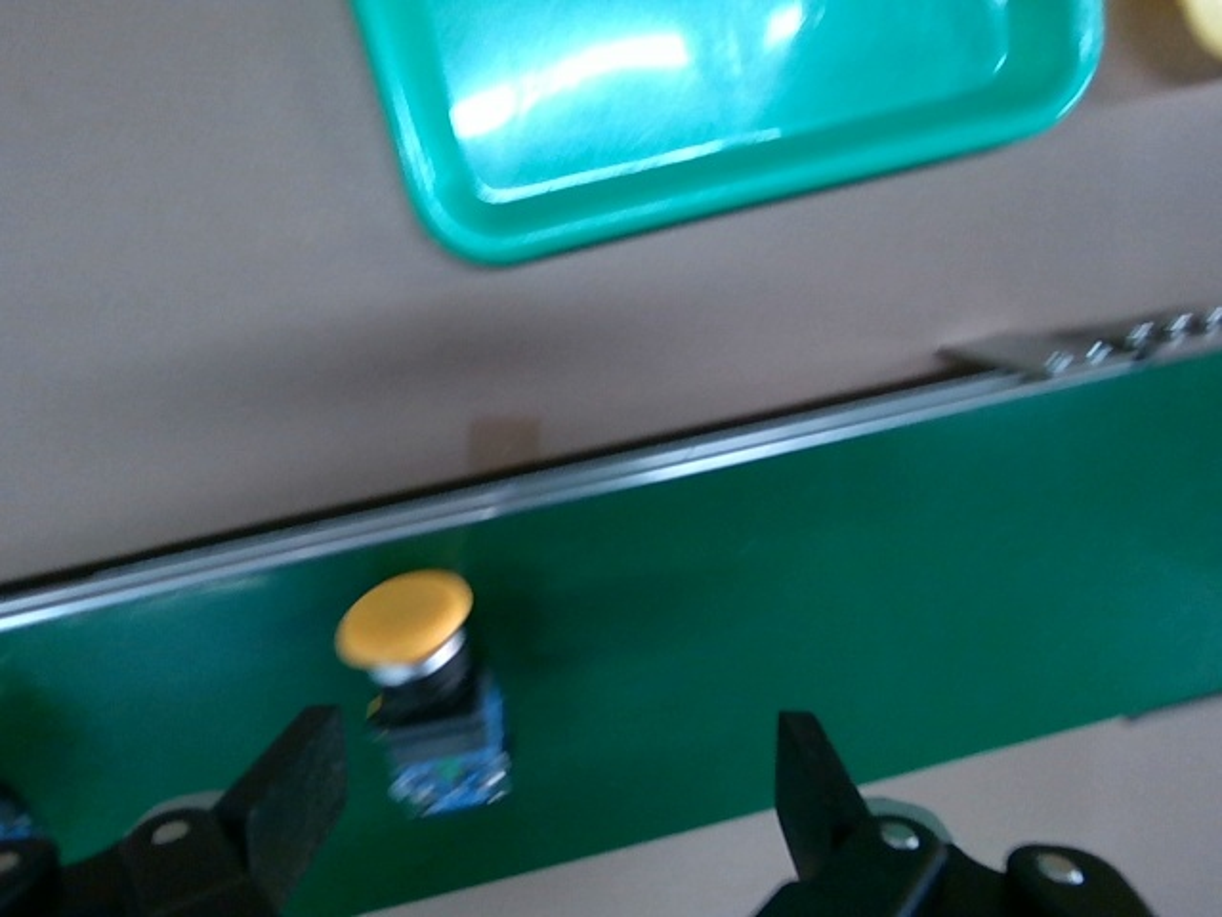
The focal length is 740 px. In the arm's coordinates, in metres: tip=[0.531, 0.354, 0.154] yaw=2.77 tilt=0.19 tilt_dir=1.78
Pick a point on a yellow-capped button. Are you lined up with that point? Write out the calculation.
Yellow-capped button: pixel (405, 619)
Spot straight below the gripper: (552, 568)
Offset right in the image ≈ -0.046 m
Offset up in the image ≈ -0.007 m
Image right, in the arm's axes = (cos(yaw), sin(yaw)) = (cos(2.77), sin(2.77)) = (-0.932, 0.363)
Image up, in the arm's axes = (-sin(yaw), cos(yaw)) = (-0.363, -0.932)
Move = offset right × image right + offset up × image up = -0.046 × (-0.932, 0.363) + (-0.007) × (-0.363, -0.932) = (0.045, -0.010) m
Target = tip + move = (0.531, 0.354) + (0.045, -0.010) = (0.576, 0.344) m
Distance to move = √(0.045² + (-0.010)²) = 0.046 m
Lined up (within 0.02 m)? 0.046 ≥ 0.02, so no
